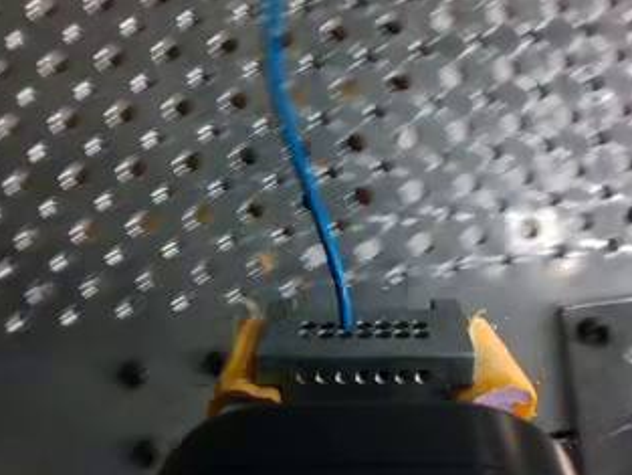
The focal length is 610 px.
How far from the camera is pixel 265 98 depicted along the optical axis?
0.728 feet

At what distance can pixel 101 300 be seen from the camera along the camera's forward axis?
0.226m

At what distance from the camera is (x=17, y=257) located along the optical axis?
22.6 centimetres

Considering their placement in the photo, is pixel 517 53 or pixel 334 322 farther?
pixel 517 53

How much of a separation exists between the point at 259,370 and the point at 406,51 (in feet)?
0.475

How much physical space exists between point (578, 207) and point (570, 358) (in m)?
0.056

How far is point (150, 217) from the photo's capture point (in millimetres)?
224

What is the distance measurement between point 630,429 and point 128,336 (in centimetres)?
18.9

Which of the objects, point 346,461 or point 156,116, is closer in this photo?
point 346,461

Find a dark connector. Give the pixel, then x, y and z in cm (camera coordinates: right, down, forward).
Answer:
[368, 334], at (1.1, 2.0, 12.2)

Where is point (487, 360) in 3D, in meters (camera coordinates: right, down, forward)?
(0.035, 0.025, 0.120)

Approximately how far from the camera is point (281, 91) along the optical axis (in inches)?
8.71

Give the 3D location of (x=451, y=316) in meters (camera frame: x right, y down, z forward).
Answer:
(0.029, 0.017, 0.126)

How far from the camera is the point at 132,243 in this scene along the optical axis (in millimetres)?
225

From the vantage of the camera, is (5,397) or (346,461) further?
(5,397)

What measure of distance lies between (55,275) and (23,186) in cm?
3.3

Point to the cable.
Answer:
[301,168]

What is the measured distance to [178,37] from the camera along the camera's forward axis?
0.222m

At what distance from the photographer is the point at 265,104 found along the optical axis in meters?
0.222
